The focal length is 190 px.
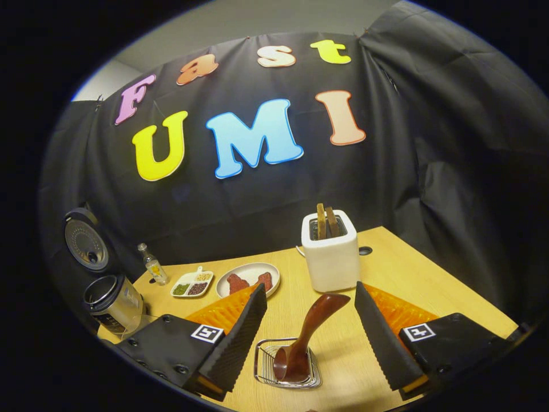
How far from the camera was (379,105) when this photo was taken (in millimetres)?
599

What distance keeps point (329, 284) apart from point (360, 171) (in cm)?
53.2

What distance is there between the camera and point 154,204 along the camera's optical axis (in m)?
0.729

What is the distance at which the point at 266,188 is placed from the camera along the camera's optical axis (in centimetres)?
71.0

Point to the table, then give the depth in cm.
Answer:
(400, 274), 35.0 cm

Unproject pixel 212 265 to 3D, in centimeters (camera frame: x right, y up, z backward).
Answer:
(-27.5, -28.1, -71.1)

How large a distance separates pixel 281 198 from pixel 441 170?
0.676 meters

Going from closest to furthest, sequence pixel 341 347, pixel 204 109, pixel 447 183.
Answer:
pixel 341 347 → pixel 447 183 → pixel 204 109

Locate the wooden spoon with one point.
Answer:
[319,312]

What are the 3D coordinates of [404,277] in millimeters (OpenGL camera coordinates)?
(312, -205, -336)

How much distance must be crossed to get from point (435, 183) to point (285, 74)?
851 mm

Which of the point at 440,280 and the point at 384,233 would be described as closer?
the point at 440,280

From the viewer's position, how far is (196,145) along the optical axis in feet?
2.249

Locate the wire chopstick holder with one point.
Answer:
(310,382)

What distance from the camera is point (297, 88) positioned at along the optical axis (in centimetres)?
62.9

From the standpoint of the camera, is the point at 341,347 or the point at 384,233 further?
the point at 384,233

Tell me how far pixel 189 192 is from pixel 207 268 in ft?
1.198

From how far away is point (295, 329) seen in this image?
0.304 meters

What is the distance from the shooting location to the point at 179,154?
27.09 inches

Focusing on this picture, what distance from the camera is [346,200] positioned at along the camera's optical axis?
2.315 ft
